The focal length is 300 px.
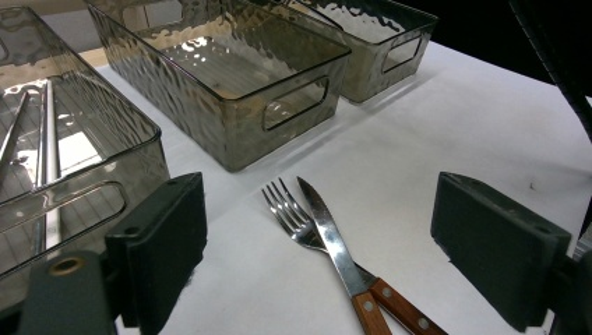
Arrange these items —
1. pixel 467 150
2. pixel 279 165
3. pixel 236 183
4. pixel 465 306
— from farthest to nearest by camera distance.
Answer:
pixel 467 150 → pixel 279 165 → pixel 236 183 → pixel 465 306

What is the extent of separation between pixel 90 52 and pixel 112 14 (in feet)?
0.271

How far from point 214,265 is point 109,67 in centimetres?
31.4

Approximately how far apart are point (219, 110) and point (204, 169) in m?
0.067

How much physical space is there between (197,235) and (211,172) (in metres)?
0.187

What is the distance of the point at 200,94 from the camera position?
0.237 m

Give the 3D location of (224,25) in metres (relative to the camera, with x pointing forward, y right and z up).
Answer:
(0.424, -0.101, 0.200)

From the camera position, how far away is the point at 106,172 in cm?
17.0

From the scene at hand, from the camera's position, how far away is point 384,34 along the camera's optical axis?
1.475ft

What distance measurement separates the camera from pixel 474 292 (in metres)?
0.212

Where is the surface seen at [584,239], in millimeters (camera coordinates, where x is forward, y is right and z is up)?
(253, 242, -60)

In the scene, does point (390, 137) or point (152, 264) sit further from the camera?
point (390, 137)

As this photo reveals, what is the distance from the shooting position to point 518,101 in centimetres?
41.4

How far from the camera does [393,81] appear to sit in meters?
0.401

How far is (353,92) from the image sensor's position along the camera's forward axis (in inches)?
14.23

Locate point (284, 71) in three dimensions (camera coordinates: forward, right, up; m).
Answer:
(0.380, -0.015, 0.121)

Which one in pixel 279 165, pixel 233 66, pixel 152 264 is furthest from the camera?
pixel 233 66

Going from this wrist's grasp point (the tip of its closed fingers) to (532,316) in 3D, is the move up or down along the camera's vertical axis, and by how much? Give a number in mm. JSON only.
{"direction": "down", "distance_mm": 25}

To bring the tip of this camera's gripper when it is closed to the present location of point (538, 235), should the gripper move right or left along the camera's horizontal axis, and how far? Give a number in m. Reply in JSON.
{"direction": "right", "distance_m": 0.041}

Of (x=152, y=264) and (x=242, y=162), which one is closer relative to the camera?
(x=152, y=264)

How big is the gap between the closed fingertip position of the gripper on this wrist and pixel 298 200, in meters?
0.145

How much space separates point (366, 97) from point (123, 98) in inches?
10.35

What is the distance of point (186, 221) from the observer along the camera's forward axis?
0.266 feet

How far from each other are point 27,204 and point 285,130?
0.194 meters

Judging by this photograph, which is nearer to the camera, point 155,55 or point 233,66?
point 155,55

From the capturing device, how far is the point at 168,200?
3.02 inches

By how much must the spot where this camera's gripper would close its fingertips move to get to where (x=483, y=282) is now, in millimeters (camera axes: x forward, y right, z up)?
(-35, 39, -22)
